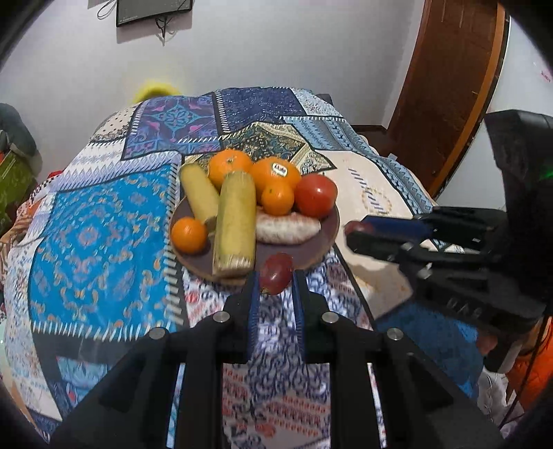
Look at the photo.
Could you work out the distance between the surface at column 324, row 81 and the surface at column 331, row 224? Answer: approx. 1532 millimeters
Guess how far the surface at column 287, row 49 is from the lens. Answer: approx. 1008 millimeters
Now find how far the surface at column 234, row 378 is from the surface at column 287, row 49. Answer: approx. 1499 millimeters
More than 500 millimeters between the camera and the surface at column 380, row 66? Answer: yes
